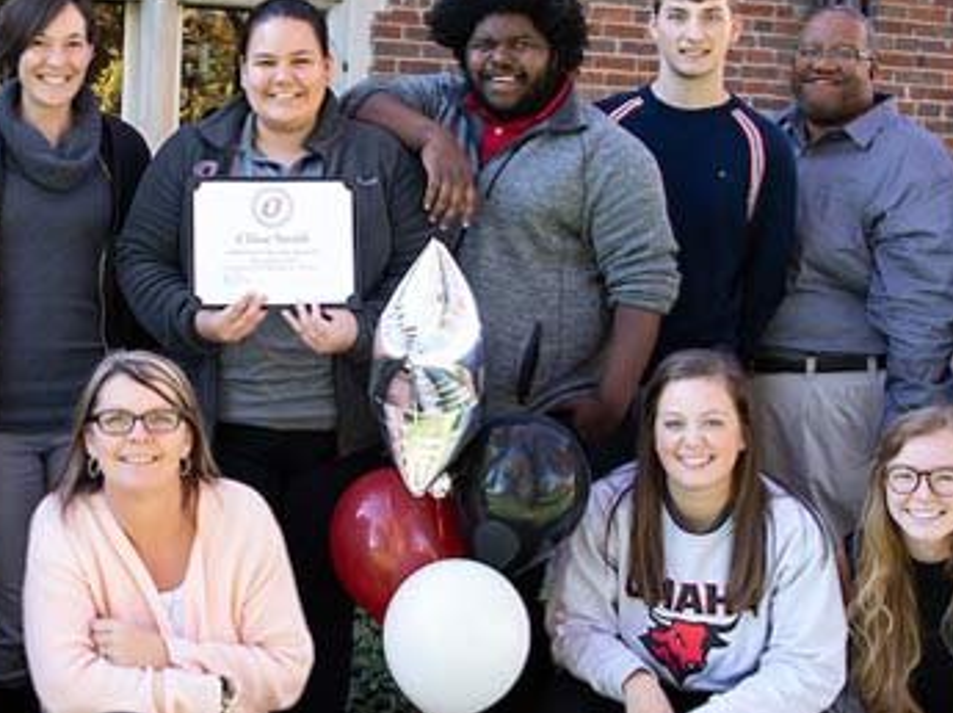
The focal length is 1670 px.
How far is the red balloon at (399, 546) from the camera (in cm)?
339.8
